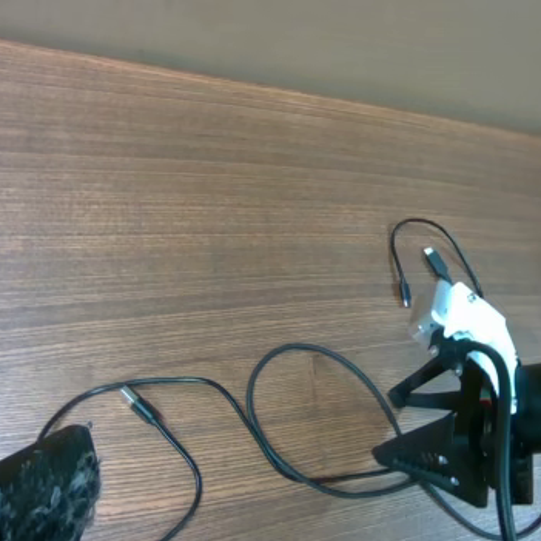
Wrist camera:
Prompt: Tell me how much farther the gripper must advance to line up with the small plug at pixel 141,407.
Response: 19.6 centimetres

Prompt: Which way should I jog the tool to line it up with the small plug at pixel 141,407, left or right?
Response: left

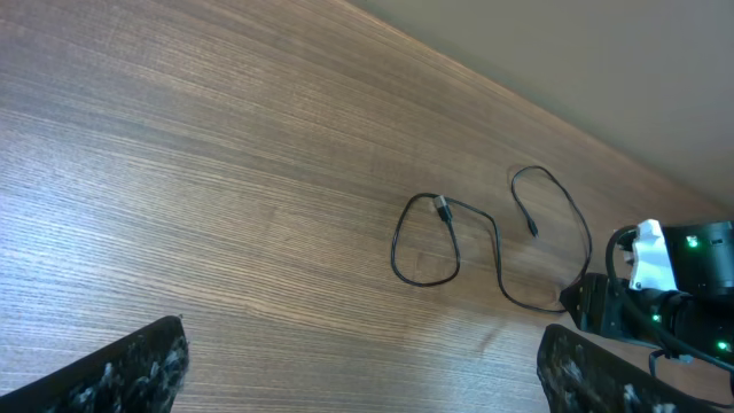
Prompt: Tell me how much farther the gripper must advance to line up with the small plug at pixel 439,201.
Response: 33.1 centimetres

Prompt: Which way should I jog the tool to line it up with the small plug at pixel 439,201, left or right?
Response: right

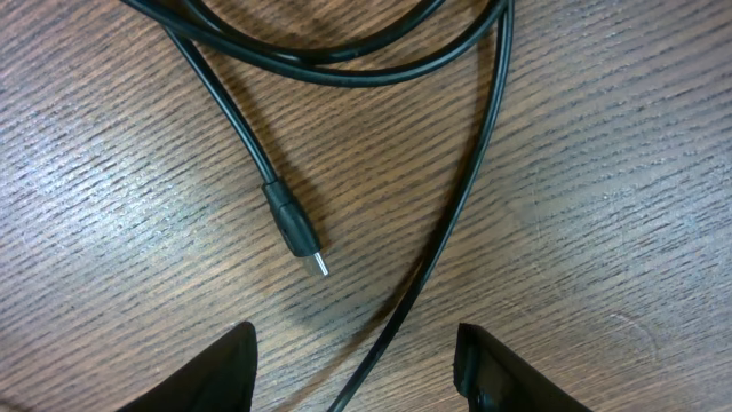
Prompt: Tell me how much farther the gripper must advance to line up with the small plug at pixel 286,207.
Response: 1.6 centimetres

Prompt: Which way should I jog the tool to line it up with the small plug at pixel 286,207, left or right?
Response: left

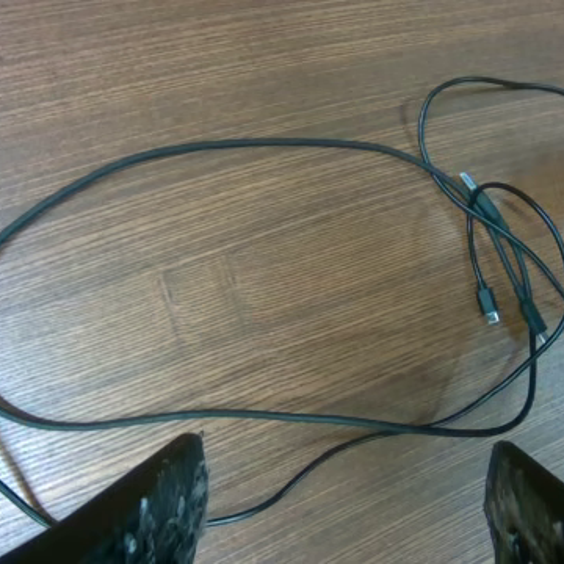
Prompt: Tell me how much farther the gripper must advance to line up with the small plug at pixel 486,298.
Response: 22.5 centimetres

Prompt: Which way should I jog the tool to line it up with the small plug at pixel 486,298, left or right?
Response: right

